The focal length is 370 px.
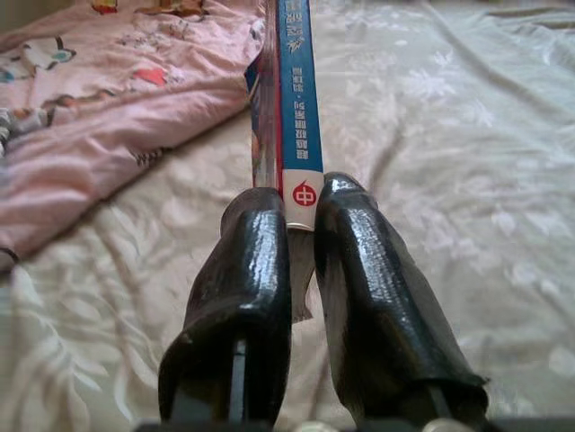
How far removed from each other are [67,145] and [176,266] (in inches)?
8.41

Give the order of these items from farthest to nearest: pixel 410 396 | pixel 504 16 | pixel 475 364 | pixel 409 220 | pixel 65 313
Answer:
pixel 504 16 → pixel 409 220 → pixel 65 313 → pixel 475 364 → pixel 410 396

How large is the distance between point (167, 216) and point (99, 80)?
0.36 m

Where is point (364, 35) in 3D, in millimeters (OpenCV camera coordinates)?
(162, -354, 711)

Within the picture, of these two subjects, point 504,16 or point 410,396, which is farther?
point 504,16

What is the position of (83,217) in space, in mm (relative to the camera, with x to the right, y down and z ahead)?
(-222, 5, 395)

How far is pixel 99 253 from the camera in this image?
36.0cm

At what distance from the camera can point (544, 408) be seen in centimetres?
23.9

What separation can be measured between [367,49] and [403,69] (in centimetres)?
10.0

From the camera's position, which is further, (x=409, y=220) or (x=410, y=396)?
(x=409, y=220)

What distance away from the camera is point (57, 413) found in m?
0.26

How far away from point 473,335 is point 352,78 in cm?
44.6

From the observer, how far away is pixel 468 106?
50.1 cm

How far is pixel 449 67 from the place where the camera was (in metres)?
0.59

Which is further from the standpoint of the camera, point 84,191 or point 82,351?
point 84,191

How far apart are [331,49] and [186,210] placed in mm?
457

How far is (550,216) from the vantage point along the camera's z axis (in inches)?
13.76

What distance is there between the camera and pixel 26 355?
0.28 metres

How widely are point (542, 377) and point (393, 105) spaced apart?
38.3 centimetres

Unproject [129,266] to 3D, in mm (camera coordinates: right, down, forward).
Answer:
(-150, 53, 349)

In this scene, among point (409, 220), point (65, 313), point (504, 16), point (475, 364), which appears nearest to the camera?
point (475, 364)

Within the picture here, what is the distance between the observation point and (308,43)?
120 millimetres

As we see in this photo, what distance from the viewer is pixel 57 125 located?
19.07 inches
